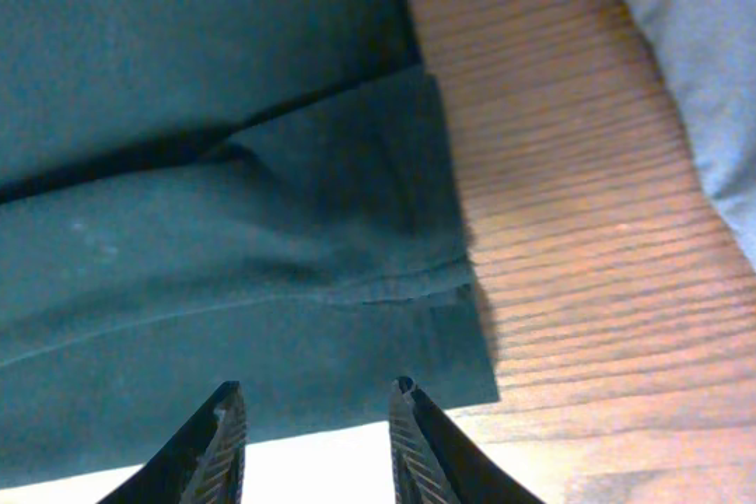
Centering the tool tip on the black garment at (254, 263) calls for a sideways translation of 2.2 centimetres to the left.
The fingertips would come level with the black garment at (254, 263) after a forward move of 7.7 centimetres.
From where the picture was taken, the grey garment at (704, 35) is about 12.9 centimetres away.
To line the gripper up with the grey garment at (704, 35), it should move 11.2 centimetres to the right and 7.3 centimetres up.
